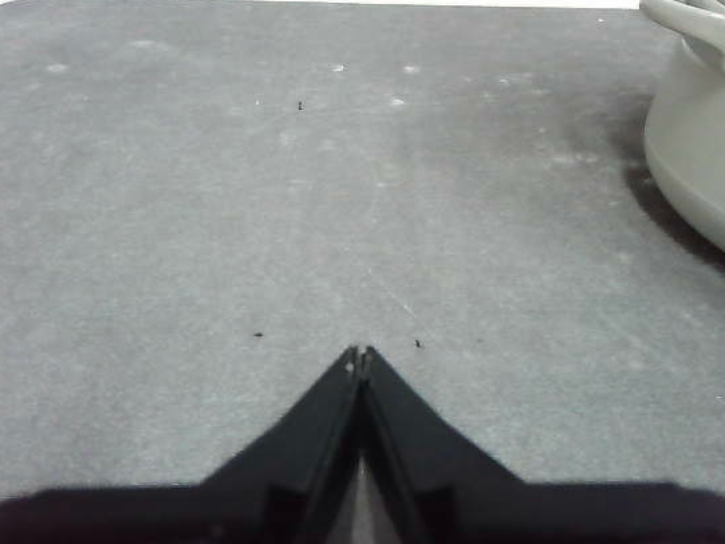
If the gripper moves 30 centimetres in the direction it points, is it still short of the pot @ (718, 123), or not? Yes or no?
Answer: No.
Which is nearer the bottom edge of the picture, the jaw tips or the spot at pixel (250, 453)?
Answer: The spot at pixel (250, 453).
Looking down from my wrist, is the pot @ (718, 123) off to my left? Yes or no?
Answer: No.
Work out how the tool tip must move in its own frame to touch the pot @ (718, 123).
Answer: 17.5 centimetres right, 2.2 centimetres up, 18.5 centimetres forward.
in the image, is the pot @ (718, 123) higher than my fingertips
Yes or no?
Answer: Yes.
